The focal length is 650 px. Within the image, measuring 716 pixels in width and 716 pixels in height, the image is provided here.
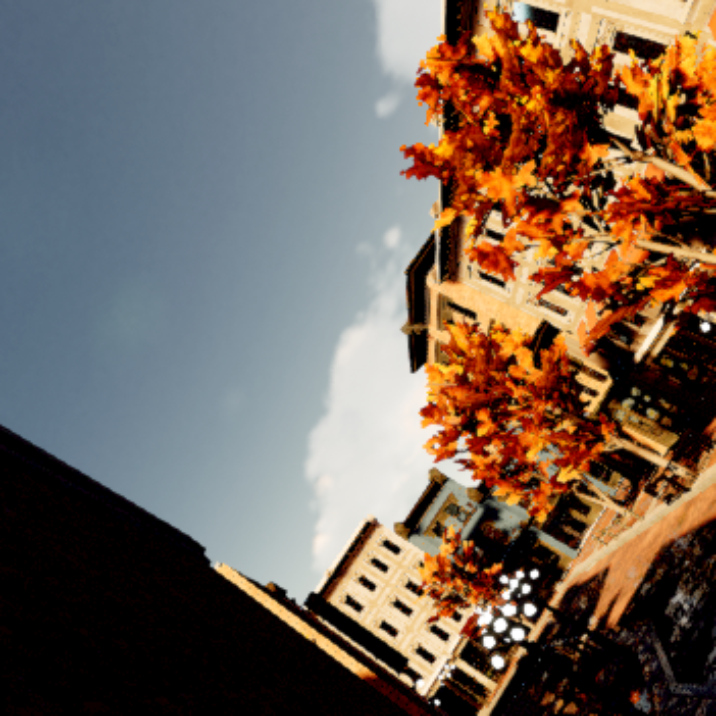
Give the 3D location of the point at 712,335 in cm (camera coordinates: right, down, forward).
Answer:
(1348, -60, 2683)

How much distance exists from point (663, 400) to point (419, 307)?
13.1 metres

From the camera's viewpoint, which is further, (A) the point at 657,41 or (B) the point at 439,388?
(B) the point at 439,388

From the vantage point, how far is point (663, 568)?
20.3m

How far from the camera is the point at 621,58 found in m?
20.1

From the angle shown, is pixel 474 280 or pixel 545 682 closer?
pixel 545 682

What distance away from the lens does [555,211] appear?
51.6 feet

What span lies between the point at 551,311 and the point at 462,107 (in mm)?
17501

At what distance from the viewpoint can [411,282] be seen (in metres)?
35.0

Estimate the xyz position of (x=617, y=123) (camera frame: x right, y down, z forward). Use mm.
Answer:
(7644, -6772, 21604)

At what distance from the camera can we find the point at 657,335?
28.0 meters

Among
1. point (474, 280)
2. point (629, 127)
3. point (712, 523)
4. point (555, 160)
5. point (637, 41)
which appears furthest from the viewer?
point (474, 280)

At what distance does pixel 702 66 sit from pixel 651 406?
67.8 ft

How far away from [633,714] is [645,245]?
1005 centimetres

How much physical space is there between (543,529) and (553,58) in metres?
38.0

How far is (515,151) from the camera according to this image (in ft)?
51.6

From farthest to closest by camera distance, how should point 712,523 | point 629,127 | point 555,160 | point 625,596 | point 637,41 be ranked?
point 625,596, point 629,127, point 637,41, point 712,523, point 555,160

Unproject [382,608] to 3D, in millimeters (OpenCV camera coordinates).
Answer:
(1828, 18007, 44865)

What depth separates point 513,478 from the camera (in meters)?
33.1

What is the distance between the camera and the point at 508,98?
14959 millimetres

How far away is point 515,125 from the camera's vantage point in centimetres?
1542

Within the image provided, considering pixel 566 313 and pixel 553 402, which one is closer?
pixel 553 402

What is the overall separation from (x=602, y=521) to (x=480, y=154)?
3314cm
